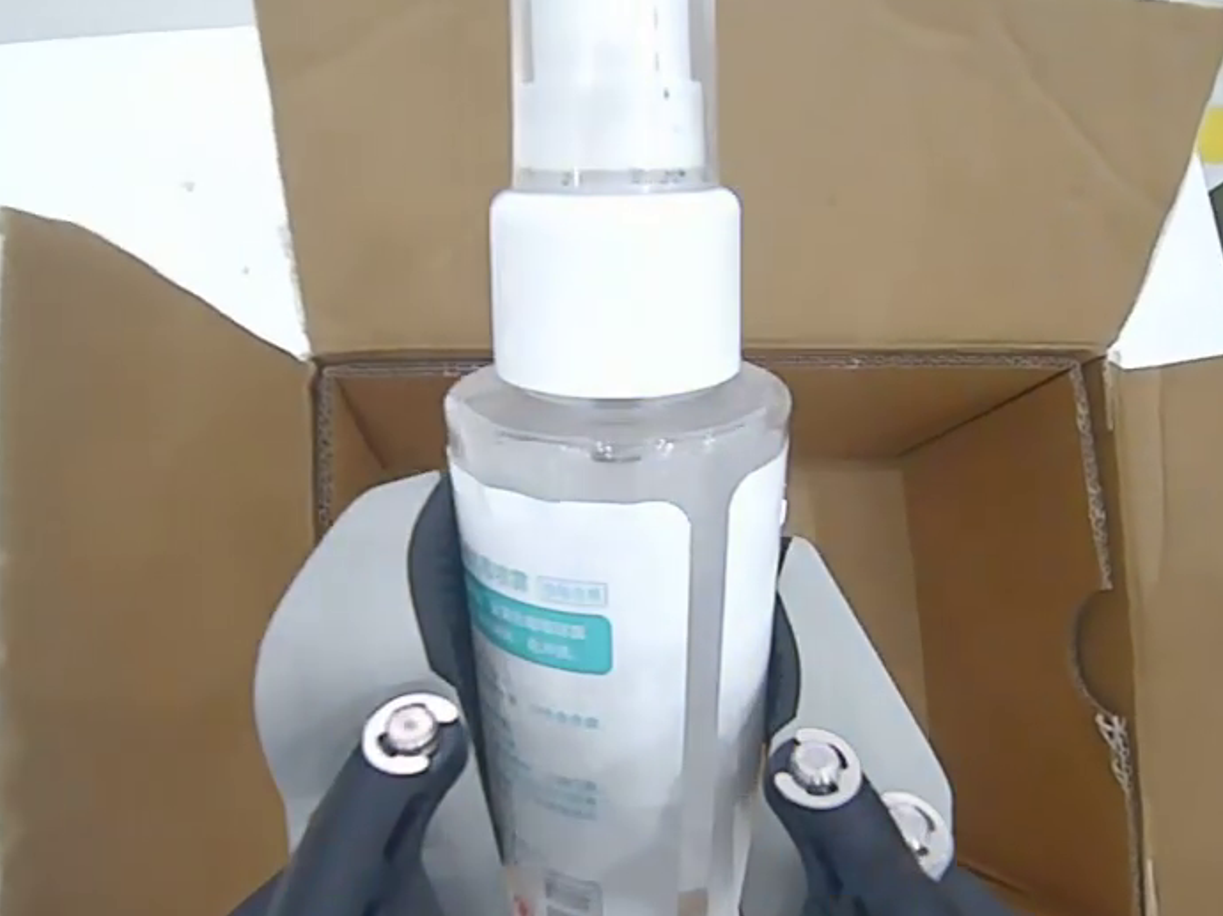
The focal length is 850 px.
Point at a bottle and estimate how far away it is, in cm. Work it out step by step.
Position in the image: (615, 454)
Edges: (449, 436), (785, 454)
Size in pixels = √((785 − 449)² + (454 − 436)²) = 336 px
Real size ≈ 4.0 cm
Distance = focal length × real size / size in pixels = 850 × 4.0 / 336 = 10.1 cm
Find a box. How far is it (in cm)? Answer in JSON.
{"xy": [1135, 596], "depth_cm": 32.8}
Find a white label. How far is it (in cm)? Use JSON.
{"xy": [576, 590], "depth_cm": 9.9}
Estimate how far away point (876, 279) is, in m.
0.299
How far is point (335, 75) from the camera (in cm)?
23.1
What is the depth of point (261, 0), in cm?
22.1
